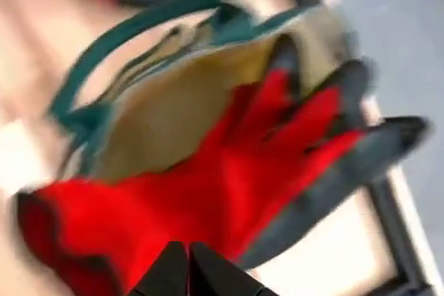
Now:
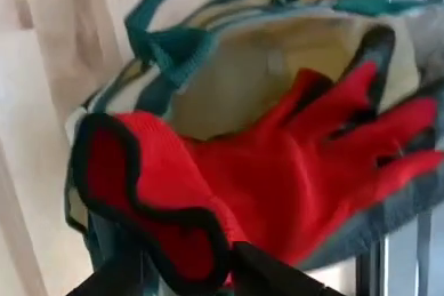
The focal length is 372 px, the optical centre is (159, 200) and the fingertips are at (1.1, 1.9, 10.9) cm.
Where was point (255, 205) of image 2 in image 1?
[196, 222]
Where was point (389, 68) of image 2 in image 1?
[300, 66]
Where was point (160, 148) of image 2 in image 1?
[83, 204]
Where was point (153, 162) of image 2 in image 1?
[74, 218]
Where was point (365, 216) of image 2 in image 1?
[292, 208]
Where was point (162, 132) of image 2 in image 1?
[86, 189]
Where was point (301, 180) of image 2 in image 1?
[233, 189]
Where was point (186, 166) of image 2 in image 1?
[118, 209]
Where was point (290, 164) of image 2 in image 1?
[225, 176]
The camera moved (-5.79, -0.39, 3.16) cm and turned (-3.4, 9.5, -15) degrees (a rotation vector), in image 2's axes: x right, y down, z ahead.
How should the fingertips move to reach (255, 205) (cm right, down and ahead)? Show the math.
Match in image 1: (196, 222)
Lens distortion: small
Without the rotation = (196, 222) rotated by (3.4, -9.5, 15) degrees = (131, 201)
Shift in x = 131 - 255 = -124 px
Pixels from centre = 131 - 159 = -28 px
Depth = (focal length · move right - pixels from centre · move ahead) / shift = (372 · (-5.79) - (-28) · 3.16) / (-124) = (-2153.88 - (-88.48)) / (-124) = -2065.4 / (-124) = 16.7 cm
Right of the camera = (x - centre x) · depth / focal length = (255 - 159) · 16.7 / 372 = 4.3 cm
Down from the camera = (y - centre y) · depth / focal length = (205 - 200) · 16.7 / 372 = 0.2 cm
From the fingertips = (right, down, depth) - fingertips = (4.3, 0.2, 16.7) - (1.1, 1.9, 10.9) = (3.2, -1.7, 5.8) cm
Would closing now pinch that exact spot? no
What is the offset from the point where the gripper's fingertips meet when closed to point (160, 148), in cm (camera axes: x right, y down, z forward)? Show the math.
Match in image 1: (83, 204)
Lens distortion: small
Without the rotation = (83, 204) rotated by (3.4, -9.5, 15) degrees = (21, 153)
Shift in x = 21 - 160 = -139 px
Pixels from centre = 21 - 159 = -138 px
Depth = (focal length · move right - pixels from centre · move ahead) / shift = (372 · (-5.79) - (-138) · 3.16) / (-139) = (-2153.88 - (-436.08)) / (-139) = -1717.8 / (-139) = 12.4 cm
Right of the camera = (x - centre x) · depth / focal length = (160 - 159) · 12.4 / 372 = 0.0 cm
Down from the camera = (y - centre y) · depth / focal length = (148 - 200) · 12.4 / 372 = -1.7 cm
From the fingertips = (right, down, depth) - fingertips = (0.0, -1.7, 12.4) - (1.1, 1.9, 10.9) = (-1.1, -3.6, 1.5) cm
Would closing now pinch that exact spot? no
